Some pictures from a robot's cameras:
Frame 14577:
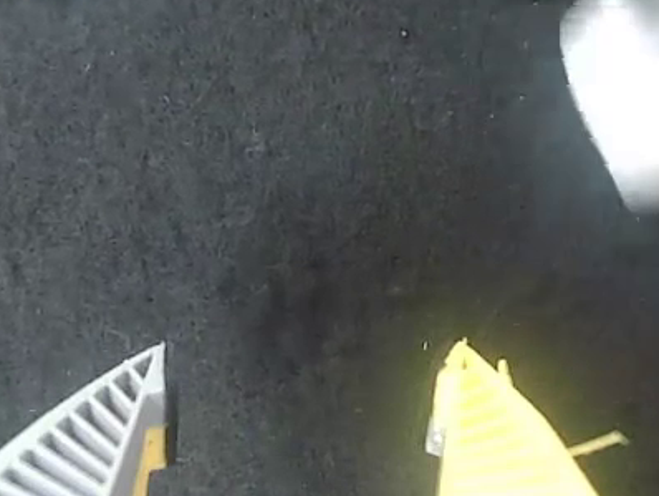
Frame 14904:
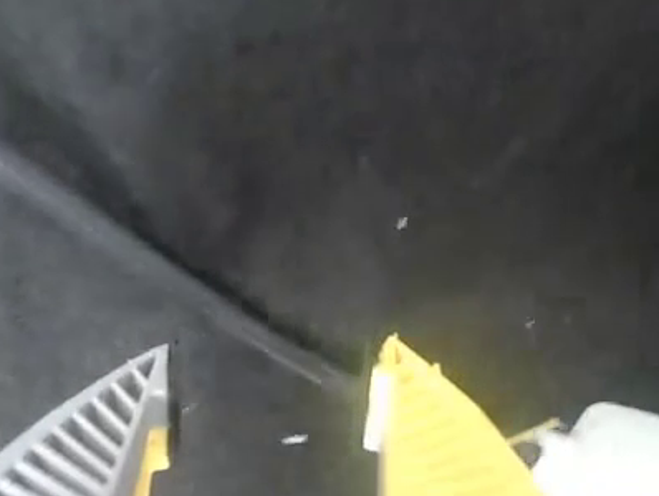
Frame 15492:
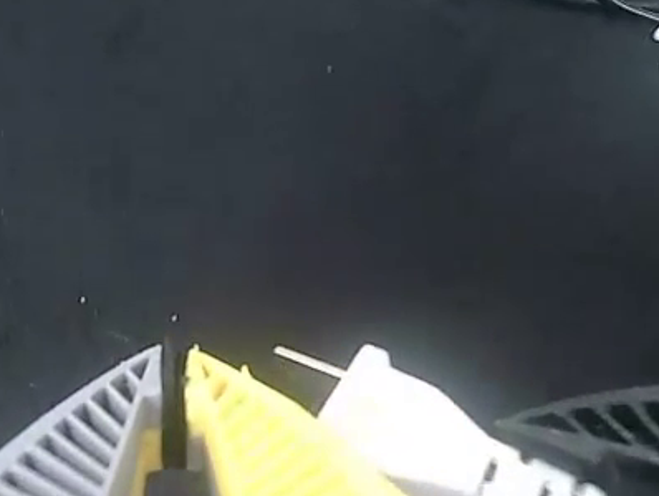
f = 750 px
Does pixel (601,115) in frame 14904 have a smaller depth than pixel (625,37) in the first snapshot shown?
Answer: yes
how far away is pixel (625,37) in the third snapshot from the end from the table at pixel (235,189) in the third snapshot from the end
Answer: around 8.9 cm
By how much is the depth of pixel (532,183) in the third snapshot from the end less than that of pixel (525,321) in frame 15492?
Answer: 9.2 cm
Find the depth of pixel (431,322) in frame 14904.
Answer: around 14.2 cm
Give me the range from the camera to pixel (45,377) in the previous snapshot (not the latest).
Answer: around 13.7 cm
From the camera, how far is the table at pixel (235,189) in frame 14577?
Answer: around 16.3 cm
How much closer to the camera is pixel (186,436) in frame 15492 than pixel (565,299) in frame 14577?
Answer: 4.0 cm
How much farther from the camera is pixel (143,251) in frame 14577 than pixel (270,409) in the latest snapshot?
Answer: 5.2 cm
